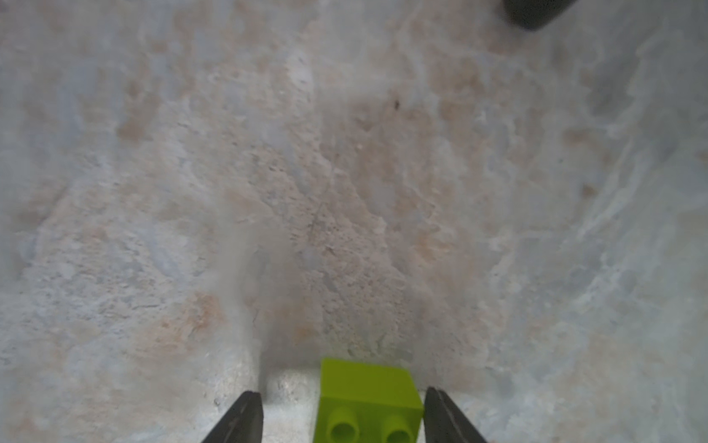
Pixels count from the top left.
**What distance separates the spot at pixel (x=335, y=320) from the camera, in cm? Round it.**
Roughly 10 centimetres from the viewpoint.

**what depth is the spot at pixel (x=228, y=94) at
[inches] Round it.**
It's about 3 inches away.

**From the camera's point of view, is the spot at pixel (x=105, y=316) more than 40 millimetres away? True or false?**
True.

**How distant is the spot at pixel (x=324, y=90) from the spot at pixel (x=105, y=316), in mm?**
approx 101 millimetres

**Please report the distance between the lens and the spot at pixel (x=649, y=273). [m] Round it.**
Close to 0.11 metres.

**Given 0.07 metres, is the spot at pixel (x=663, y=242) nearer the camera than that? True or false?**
False.

